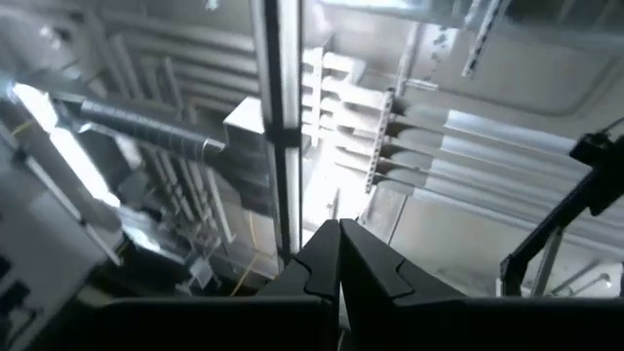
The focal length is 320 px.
Find out if the point at x=422, y=174 is farther than 4 meters from the camera
(Y/N) N
Estimate how far from the lens the point at x=175, y=198 is. (Unit: m) Leave out the unit. 3.77
Checking: how far is the point at x=175, y=198 from the point at x=372, y=203 (m)? Leave out the unit. 2.37
Need to know the nearer one: the point at x=372, y=203 or the point at x=489, y=56. point at x=489, y=56
